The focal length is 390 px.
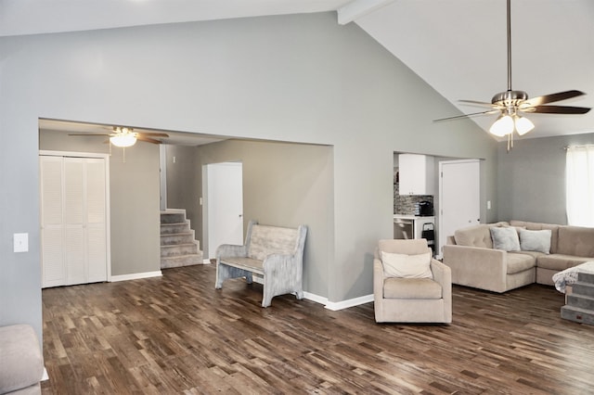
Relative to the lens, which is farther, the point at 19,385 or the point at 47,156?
the point at 47,156

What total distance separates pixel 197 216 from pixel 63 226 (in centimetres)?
254

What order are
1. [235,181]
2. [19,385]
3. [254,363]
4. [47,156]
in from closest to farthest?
[19,385]
[254,363]
[47,156]
[235,181]

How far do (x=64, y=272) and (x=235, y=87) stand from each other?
13.8 ft

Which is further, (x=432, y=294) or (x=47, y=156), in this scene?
(x=47, y=156)

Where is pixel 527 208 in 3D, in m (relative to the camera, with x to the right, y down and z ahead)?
(4.09, 0.19, 6.90)

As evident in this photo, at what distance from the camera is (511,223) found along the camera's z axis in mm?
6695

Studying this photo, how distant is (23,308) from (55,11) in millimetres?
1994

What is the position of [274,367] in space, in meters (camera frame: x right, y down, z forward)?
(-0.18, 1.37, 3.13)

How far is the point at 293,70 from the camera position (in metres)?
4.29

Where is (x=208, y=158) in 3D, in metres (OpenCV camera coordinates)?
(-1.70, -0.76, 7.48)

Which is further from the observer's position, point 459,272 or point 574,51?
point 459,272

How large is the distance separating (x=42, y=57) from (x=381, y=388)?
339cm

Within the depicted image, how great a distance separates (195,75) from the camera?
3.51m

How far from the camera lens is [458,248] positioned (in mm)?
5680

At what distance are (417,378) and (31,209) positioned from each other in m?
3.07

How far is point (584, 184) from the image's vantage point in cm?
616

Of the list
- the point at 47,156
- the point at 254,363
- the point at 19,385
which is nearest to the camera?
the point at 19,385

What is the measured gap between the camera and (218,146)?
7.14 metres

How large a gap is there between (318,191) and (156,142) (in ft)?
8.82

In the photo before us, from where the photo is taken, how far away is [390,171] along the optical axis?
206 inches

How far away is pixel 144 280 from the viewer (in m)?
6.27

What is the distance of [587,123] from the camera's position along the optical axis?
5914 millimetres
